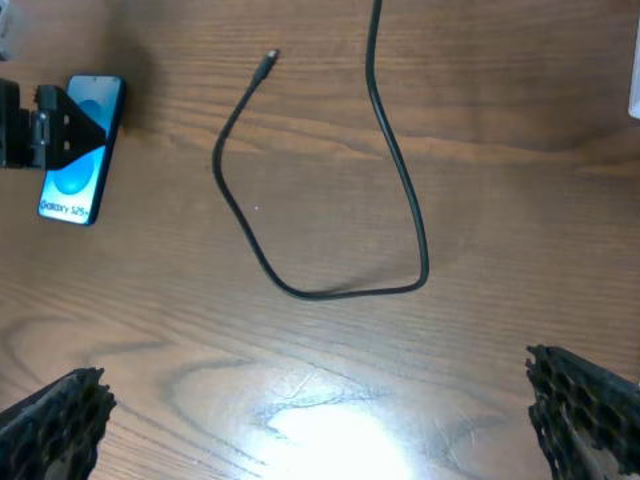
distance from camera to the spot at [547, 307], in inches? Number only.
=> 12.1
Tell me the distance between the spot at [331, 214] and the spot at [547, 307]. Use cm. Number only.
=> 17.2
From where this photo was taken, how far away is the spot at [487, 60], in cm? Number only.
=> 33.8
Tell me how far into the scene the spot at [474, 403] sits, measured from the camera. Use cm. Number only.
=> 31.2
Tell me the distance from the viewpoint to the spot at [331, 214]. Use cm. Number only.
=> 35.8
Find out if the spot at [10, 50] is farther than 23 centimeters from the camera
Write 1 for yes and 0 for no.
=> 1
